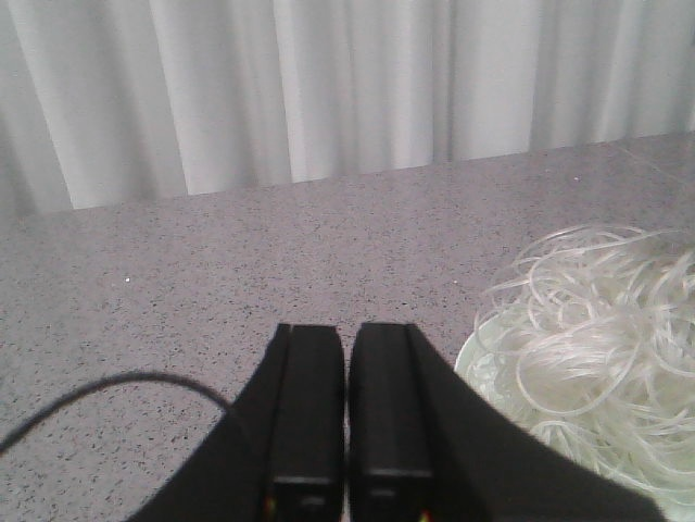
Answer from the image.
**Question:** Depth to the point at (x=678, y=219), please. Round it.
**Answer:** 21 inches

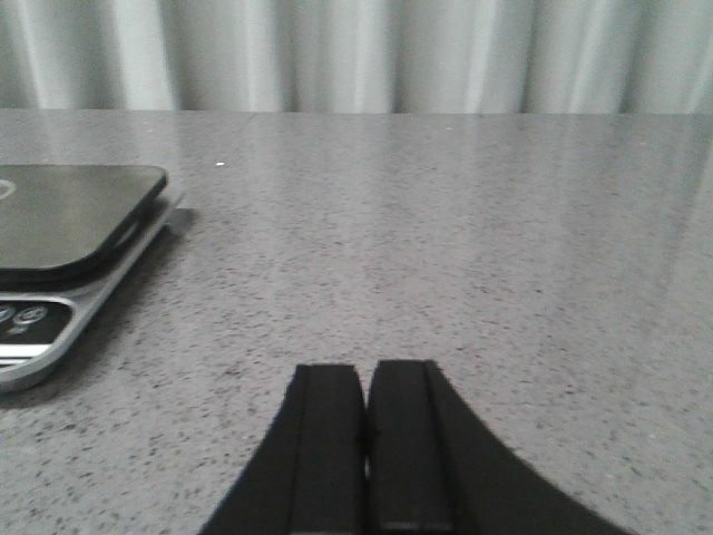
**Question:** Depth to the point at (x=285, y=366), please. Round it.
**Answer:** 10 inches

